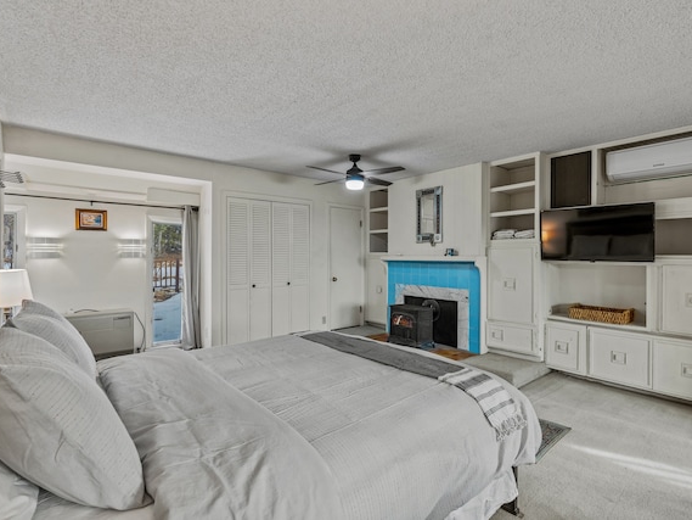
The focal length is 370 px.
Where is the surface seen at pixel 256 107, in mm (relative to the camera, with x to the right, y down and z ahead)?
(-719, -1219, 2986)

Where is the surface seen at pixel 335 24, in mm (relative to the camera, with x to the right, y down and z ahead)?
(-55, -1218, 1926)

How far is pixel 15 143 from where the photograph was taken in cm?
348

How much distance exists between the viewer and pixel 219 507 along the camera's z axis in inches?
40.4

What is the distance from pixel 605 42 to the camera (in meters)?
2.04

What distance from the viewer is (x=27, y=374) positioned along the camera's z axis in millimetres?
981

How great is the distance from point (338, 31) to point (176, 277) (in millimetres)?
4685

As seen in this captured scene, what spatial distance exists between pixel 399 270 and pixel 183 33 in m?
4.32

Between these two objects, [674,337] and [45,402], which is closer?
[45,402]

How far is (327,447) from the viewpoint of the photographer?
4.41 feet

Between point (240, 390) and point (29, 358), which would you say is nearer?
point (29, 358)

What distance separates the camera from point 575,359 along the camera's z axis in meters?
3.98

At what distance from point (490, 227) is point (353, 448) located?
13.2 ft

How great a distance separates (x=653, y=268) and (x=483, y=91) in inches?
98.5

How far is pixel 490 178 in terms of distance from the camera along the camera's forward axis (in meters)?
4.74

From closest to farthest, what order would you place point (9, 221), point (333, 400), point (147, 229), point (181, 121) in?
point (333, 400) < point (181, 121) < point (9, 221) < point (147, 229)

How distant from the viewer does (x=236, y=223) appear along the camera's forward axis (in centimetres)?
501

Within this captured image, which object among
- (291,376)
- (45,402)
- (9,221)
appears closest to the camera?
(45,402)

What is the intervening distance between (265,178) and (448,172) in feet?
8.31

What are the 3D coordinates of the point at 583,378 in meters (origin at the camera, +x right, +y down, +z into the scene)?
(2.58, 1.28, 3.99)

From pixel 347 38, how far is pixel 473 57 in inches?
30.9

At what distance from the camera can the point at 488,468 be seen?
1.72 meters

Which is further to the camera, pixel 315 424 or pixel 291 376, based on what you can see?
pixel 291 376
